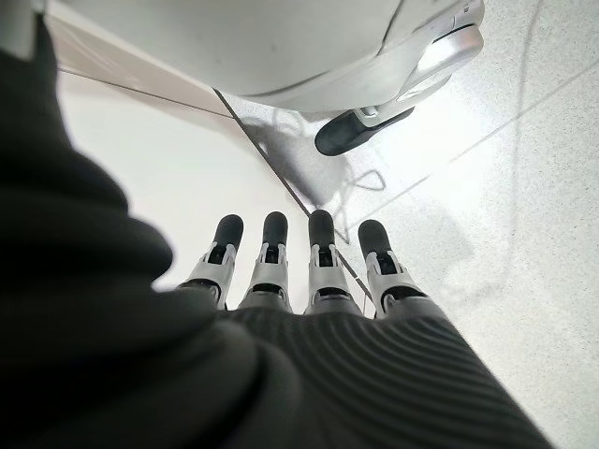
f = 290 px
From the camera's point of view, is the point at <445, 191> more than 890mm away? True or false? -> false
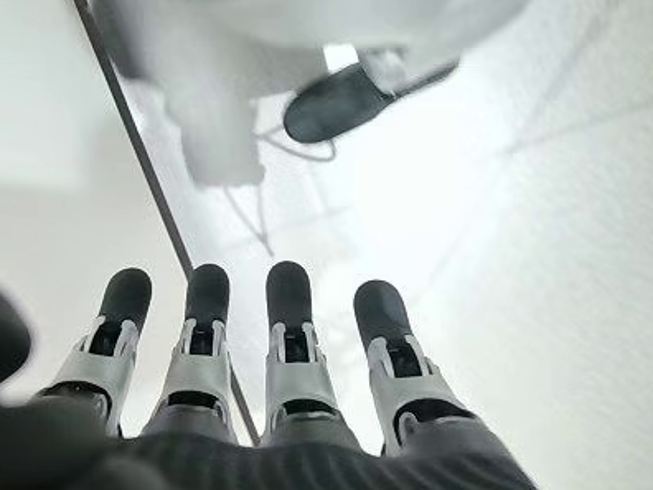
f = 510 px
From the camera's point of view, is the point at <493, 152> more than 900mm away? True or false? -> false
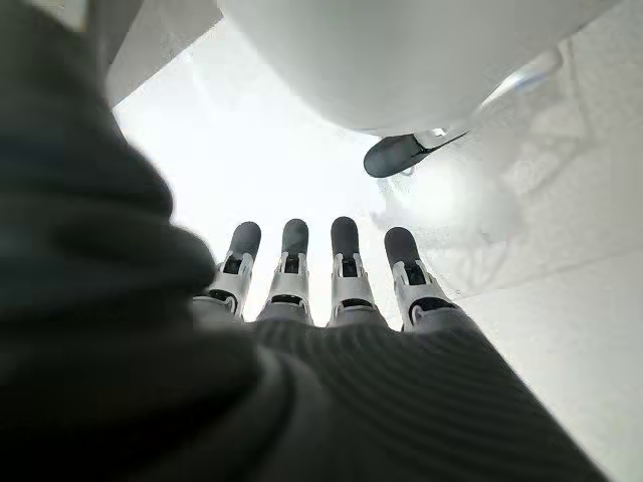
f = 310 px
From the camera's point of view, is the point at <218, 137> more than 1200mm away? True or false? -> false
